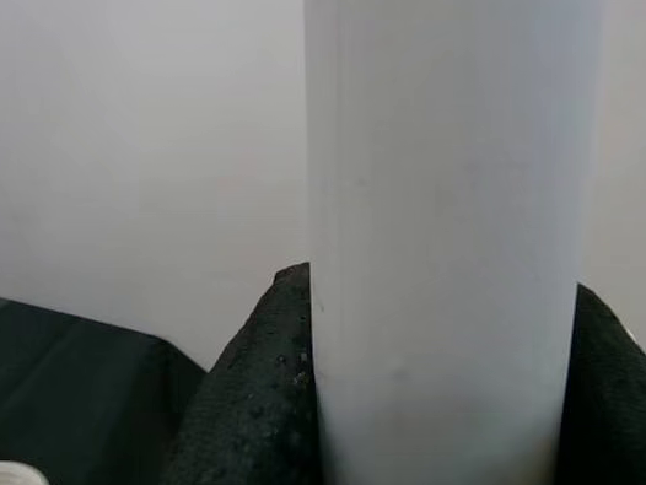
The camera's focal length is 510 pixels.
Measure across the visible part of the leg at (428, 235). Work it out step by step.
Actual span ≈ 3.3 cm
Edges: (312, 235), (579, 235)
Span in pixels = 579 − 312 = 267 px
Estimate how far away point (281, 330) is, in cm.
6.9
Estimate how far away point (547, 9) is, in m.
0.054
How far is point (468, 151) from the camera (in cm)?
5.4
